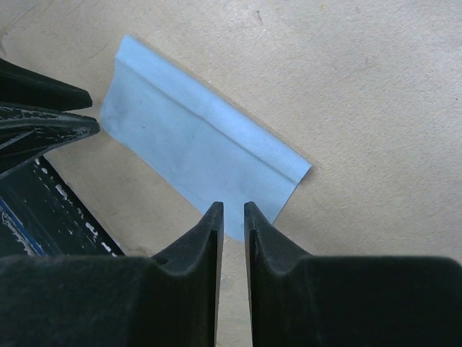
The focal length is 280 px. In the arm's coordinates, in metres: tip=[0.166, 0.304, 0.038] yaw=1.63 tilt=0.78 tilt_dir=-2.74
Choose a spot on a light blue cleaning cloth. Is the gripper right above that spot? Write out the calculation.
Light blue cleaning cloth: at (209, 151)
Spot straight below the gripper: (247, 196)
Error right in the image ≈ -0.023 m
Error up in the image ≈ 0.027 m
Image right, in the arm's axes = (cos(yaw), sin(yaw)) = (cos(1.63), sin(1.63)) = (-0.059, 0.998)
Image up, in the arm's axes = (-sin(yaw), cos(yaw)) = (-0.998, -0.059)
Move = error right * image right + error up * image up = -0.023 * (-0.059, 0.998) + 0.027 * (-0.998, -0.059) = (-0.026, -0.025) m
Goal = tip + move = (0.166, 0.304) + (-0.026, -0.025) = (0.140, 0.279) m
Length of the move = sqrt((-0.026)^2 + (-0.025)^2) = 0.036 m
Lined up (within 0.02 m)? 0.036 >= 0.02, so no
